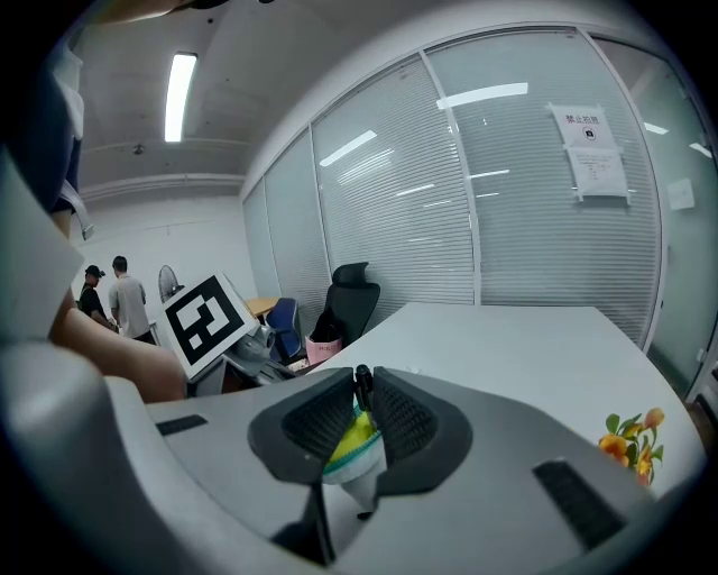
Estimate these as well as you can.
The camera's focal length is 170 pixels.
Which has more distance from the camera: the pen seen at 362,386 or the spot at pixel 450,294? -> The spot at pixel 450,294.
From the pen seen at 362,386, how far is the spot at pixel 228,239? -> Approximately 345.0 centimetres.
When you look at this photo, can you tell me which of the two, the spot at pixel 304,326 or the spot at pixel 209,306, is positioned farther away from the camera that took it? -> The spot at pixel 304,326.
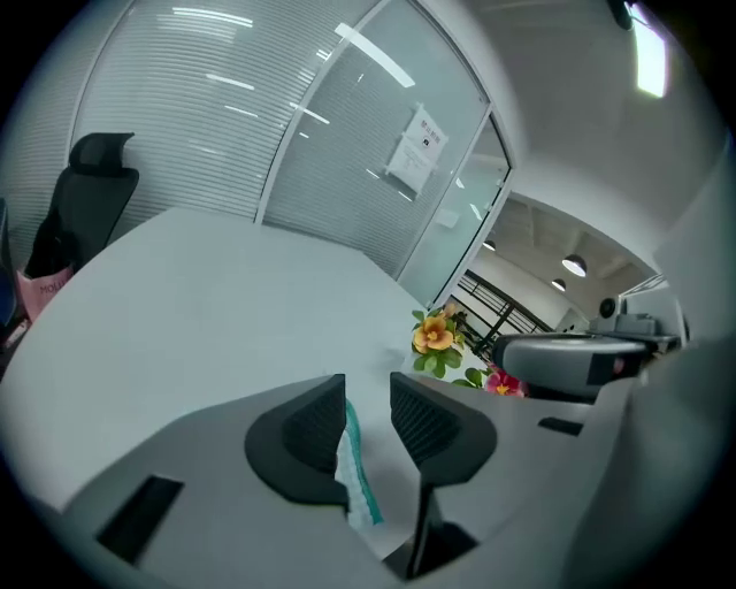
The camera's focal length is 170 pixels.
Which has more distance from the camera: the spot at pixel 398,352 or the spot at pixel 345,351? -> The spot at pixel 398,352.
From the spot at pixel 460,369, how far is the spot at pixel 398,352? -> Approximately 19.2 centimetres.
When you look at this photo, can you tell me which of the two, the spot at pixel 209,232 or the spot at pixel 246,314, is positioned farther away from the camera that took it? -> The spot at pixel 209,232.
